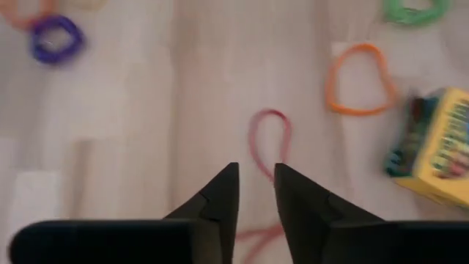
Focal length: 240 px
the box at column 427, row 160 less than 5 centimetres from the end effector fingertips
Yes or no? No.
